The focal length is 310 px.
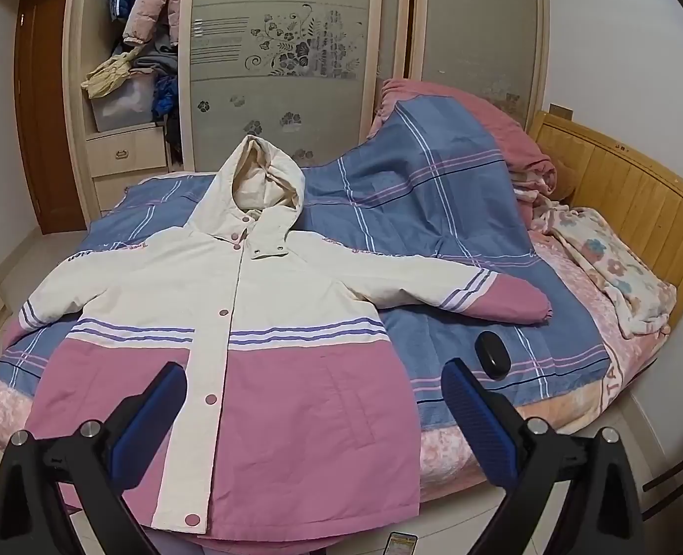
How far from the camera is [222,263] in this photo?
554mm

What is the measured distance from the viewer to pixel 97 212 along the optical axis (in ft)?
3.817

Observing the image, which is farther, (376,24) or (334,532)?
(376,24)

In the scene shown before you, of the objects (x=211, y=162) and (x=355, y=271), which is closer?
(x=355, y=271)

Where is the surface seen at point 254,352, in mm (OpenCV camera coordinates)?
(-119, 104, 400)

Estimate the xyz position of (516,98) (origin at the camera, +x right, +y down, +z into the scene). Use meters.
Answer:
(0.989, -0.973, 1.264)

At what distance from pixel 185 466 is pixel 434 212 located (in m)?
0.825

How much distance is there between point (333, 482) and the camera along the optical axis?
0.891ft

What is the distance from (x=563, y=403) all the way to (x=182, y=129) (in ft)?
4.896

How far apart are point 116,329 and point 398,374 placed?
16.97 inches

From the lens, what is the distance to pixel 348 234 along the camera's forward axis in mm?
758

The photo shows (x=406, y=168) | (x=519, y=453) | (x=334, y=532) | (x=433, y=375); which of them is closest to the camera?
(x=519, y=453)

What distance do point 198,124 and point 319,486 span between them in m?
1.298

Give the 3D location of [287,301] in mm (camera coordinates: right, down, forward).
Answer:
(-88, 40, 495)

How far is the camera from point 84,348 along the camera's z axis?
32.9 cm

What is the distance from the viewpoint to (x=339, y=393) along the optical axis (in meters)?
0.361

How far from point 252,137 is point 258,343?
500 mm

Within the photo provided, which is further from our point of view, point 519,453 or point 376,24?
point 376,24

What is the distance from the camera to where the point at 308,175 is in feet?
3.506

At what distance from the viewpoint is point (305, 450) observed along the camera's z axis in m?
0.296

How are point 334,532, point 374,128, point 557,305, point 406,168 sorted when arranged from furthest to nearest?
1. point 374,128
2. point 406,168
3. point 557,305
4. point 334,532

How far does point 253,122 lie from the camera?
111.8 centimetres

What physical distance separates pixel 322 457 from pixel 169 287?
38.4cm
